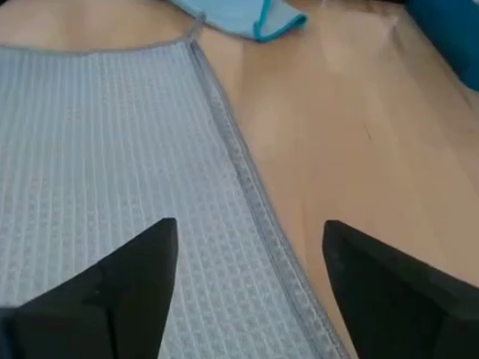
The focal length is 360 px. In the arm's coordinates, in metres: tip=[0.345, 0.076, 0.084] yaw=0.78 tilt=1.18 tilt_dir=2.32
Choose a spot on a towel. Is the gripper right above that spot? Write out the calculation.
Towel: pixel (240, 8)
Spot straight below the gripper: (229, 356)
Offset right in the picture ≈ 0.013 m
Offset up in the picture ≈ 0.395 m
Picture right, in the arm's axes = (cos(yaw), sin(yaw)) = (cos(0.78), sin(0.78)) = (0.711, 0.703)
Picture up, in the arm's axes = (-sin(yaw), cos(yaw)) = (-0.703, 0.711)
Move = offset right * picture right + offset up * picture up = 0.013 * (0.711, 0.703) + 0.395 * (-0.703, 0.711) = (-0.268, 0.290) m
Target = tip + move = (0.345, 0.076) + (-0.268, 0.290) = (0.077, 0.366) m
Length of the move = sqrt((-0.268)^2 + 0.290^2) = 0.395 m
Lined up (within 0.02 m)? 0.395 >= 0.02, so no
